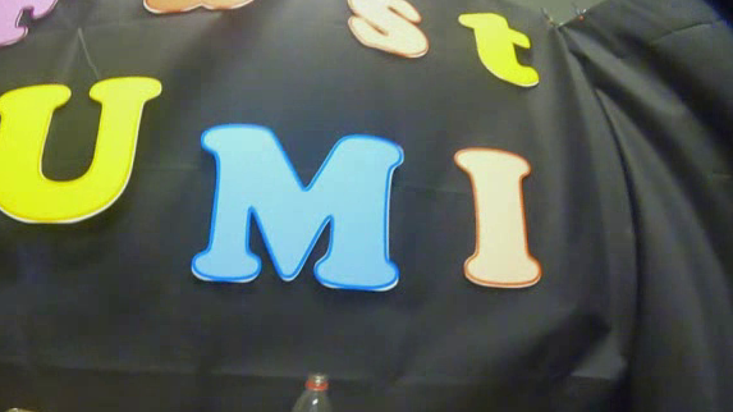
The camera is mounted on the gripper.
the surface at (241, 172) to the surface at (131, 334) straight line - 36.0 cm
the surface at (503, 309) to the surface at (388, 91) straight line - 49.7 cm
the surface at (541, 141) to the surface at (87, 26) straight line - 97.2 cm
